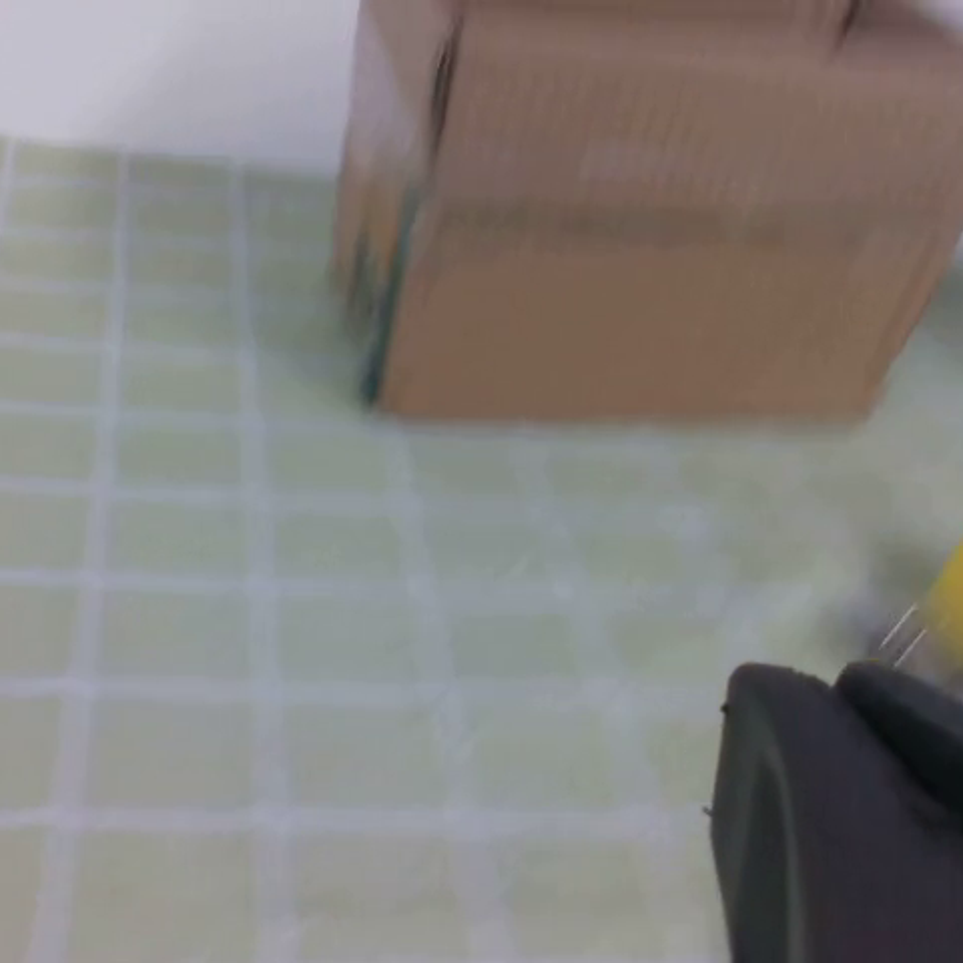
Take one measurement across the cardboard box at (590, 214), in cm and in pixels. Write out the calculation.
Actual size ~ 21.8 cm
Endpoints: (339, 206), (961, 226)
Size in pixels = sqrt((961 - 339)**2 + (226 - 206)**2) = 622 px
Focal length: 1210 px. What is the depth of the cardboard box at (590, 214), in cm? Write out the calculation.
Depth = focal length * actual size / size in pixels = 1210 * 21.8 / 622 = 42.4 cm
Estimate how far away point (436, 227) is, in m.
0.380
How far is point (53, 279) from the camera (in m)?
0.467
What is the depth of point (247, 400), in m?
0.426
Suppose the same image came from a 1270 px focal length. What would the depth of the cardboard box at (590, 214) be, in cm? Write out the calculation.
Depth = focal length * actual size / size in pixels = 1270 * 21.8 / 622 = 44.5 cm
